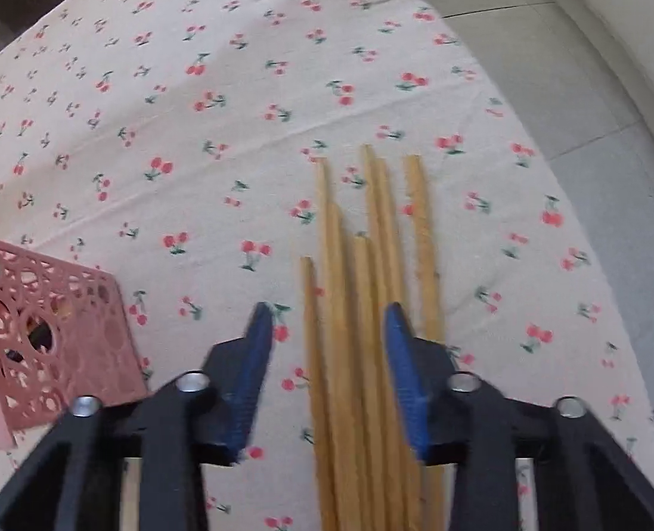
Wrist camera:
Operator: Estimate the distance from the camera to the point at column 439, row 237.
Robot: 0.169 meters
Operator: Estimate the distance from the camera to the point at column 257, row 211.
Robot: 0.177 meters
Operator: Estimate the distance from the camera to the point at column 98, row 24.
Robot: 0.205 meters
